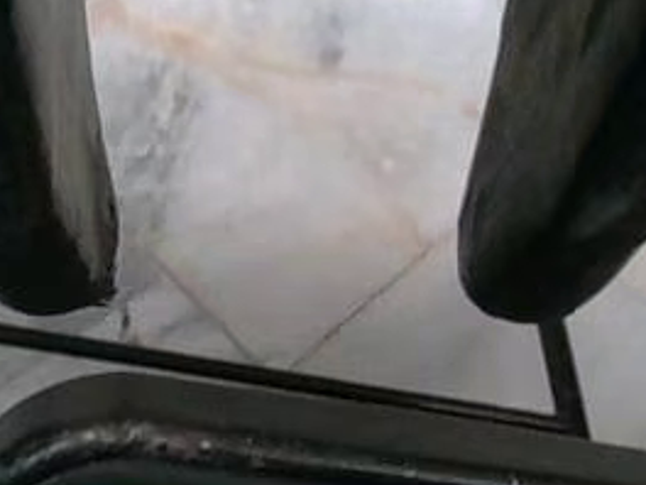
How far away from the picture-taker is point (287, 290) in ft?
2.471

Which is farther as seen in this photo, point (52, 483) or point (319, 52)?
point (319, 52)

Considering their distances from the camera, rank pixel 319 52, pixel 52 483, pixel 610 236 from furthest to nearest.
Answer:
pixel 319 52 > pixel 52 483 > pixel 610 236

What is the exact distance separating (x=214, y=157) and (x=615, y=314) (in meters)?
0.366

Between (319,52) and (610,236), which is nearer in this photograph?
(610,236)

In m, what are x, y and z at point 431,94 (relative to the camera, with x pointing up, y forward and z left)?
(0.105, 0.731, -0.078)

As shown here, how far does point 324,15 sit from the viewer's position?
0.698 metres

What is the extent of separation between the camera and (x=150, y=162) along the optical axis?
2.301 ft

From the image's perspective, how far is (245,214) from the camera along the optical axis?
727 mm

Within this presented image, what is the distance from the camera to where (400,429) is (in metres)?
0.354

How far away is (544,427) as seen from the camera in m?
0.651

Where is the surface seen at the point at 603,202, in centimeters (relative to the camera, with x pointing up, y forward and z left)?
(0.3, 7.9, -2.2)

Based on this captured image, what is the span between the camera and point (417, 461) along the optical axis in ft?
1.132

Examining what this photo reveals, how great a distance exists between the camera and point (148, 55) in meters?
0.679

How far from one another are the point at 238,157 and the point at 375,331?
0.593ft

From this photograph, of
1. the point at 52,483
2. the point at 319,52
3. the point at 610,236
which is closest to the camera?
the point at 610,236

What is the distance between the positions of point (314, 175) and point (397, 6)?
0.425ft

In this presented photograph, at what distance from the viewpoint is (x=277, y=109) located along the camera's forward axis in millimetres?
710

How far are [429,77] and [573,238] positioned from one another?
0.654m

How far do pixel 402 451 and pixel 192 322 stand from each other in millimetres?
420

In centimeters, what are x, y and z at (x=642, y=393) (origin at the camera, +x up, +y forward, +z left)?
(-13.3, 86.3, -28.2)

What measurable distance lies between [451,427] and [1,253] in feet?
1.001
